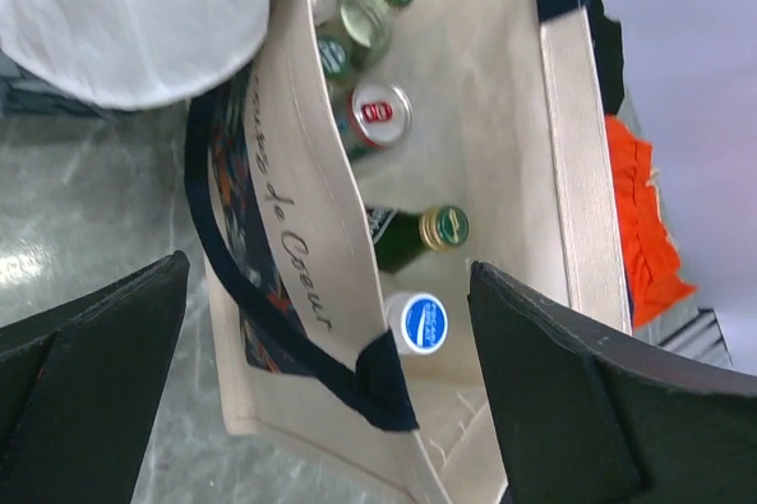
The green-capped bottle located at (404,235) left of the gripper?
no
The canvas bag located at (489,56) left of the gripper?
no
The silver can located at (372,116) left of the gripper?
no
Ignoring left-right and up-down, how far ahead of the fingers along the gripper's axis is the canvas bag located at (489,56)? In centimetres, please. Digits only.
20.8
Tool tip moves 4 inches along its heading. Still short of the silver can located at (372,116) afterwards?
yes
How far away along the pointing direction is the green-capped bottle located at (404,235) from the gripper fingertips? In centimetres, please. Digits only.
10.9
